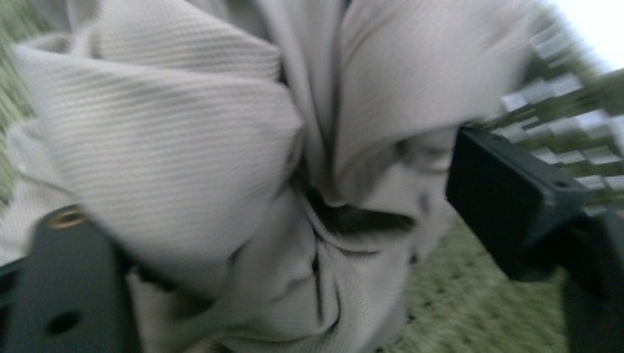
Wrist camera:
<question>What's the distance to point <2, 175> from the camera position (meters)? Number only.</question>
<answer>0.125</answer>
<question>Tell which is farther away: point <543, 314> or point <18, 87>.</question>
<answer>point <543, 314></answer>
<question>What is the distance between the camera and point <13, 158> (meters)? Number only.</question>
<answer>0.126</answer>
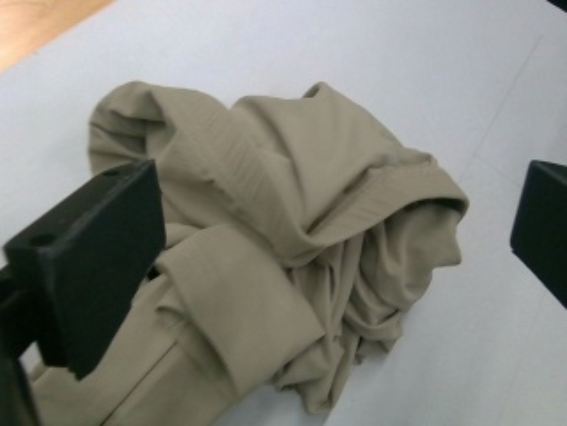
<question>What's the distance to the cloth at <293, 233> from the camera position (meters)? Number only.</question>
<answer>0.166</answer>
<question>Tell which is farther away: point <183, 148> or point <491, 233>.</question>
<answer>point <491, 233></answer>
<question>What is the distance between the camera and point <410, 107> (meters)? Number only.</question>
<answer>0.309</answer>
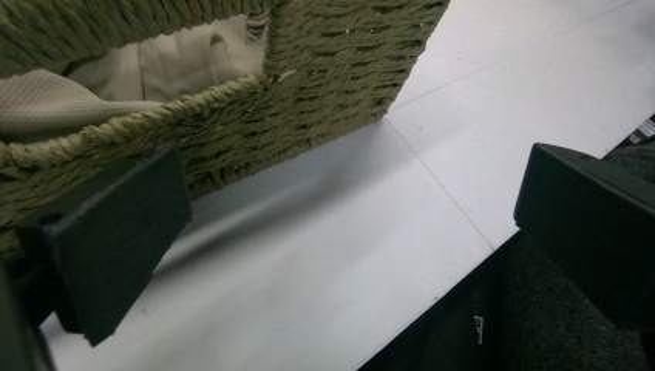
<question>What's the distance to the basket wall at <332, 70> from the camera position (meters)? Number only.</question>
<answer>0.142</answer>
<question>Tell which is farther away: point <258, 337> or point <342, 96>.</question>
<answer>point <342, 96></answer>
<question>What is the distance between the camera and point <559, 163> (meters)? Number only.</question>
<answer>0.074</answer>
